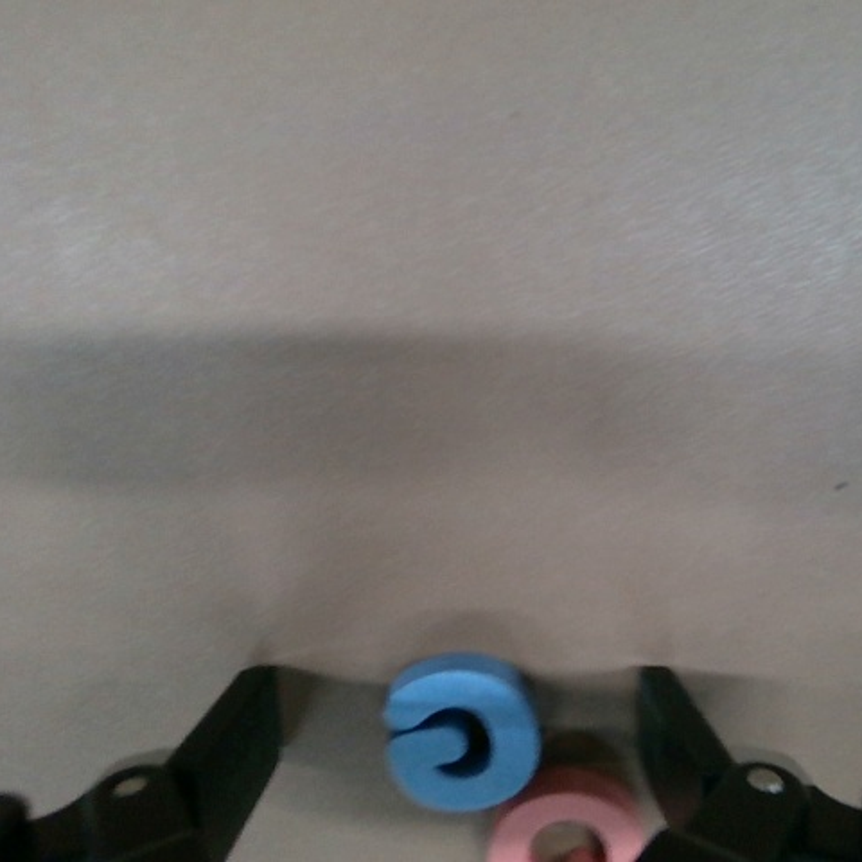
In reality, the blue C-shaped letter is 31 mm wide.
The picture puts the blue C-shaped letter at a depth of 144 mm.
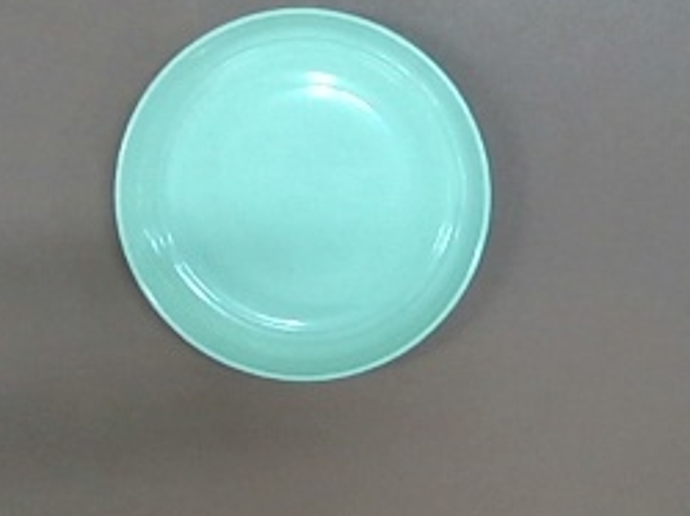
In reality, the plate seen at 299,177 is 198 mm wide.
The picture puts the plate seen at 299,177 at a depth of 585 mm.
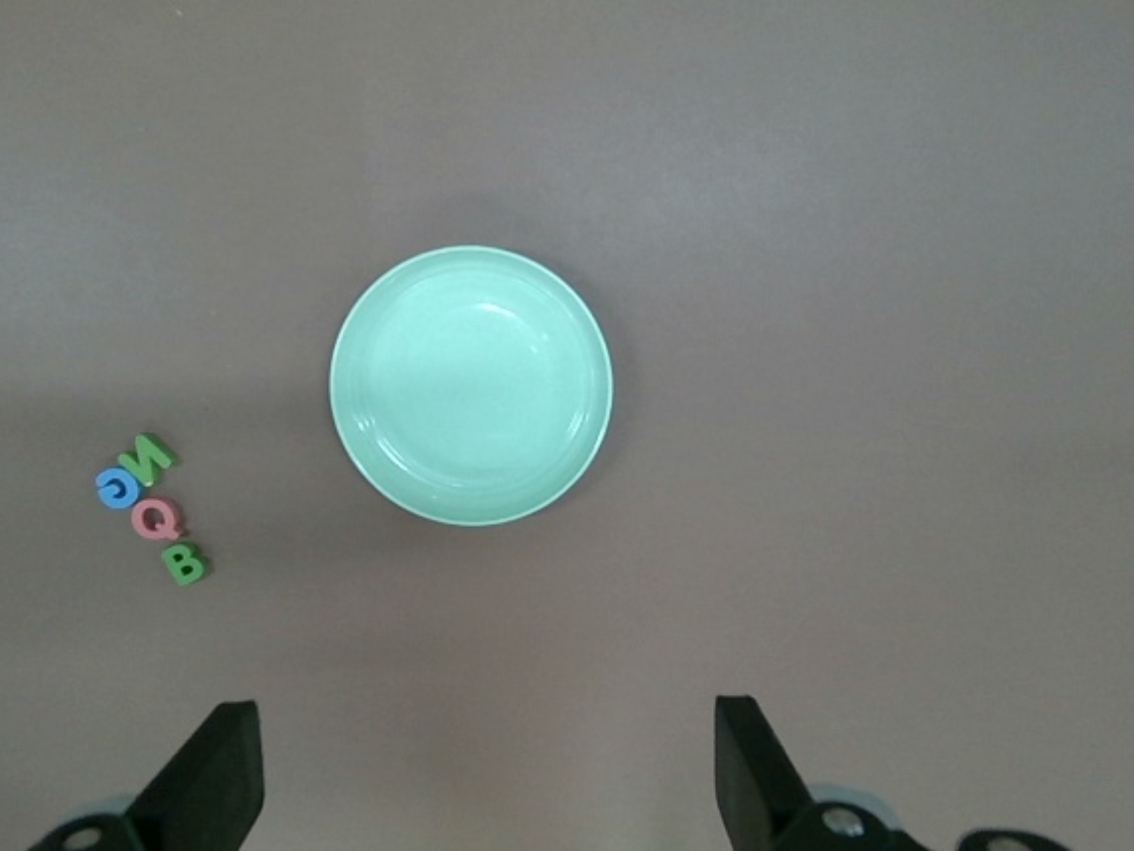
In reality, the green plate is 197 mm wide.
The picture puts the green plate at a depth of 561 mm.
